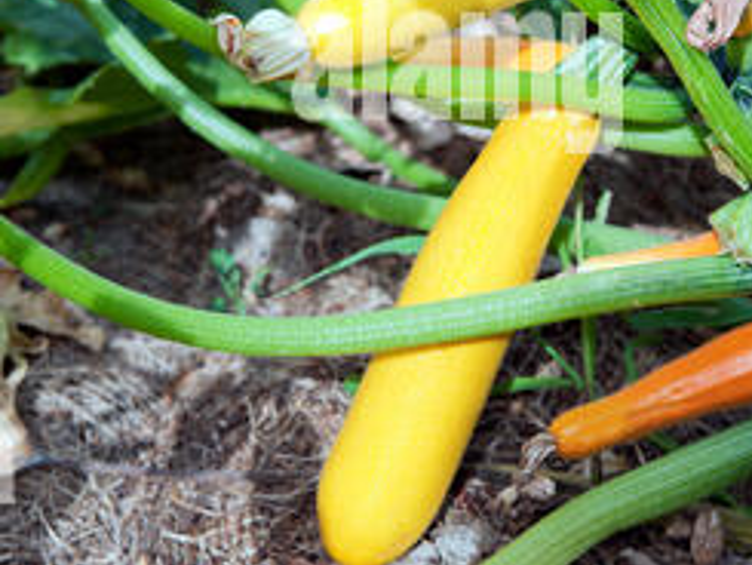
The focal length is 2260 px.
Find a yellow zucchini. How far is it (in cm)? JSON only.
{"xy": [449, 376], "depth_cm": 84.2}
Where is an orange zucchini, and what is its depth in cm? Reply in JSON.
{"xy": [692, 388], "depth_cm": 84.0}
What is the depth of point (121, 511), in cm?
88.9
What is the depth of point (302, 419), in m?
0.925
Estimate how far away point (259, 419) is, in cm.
92.8
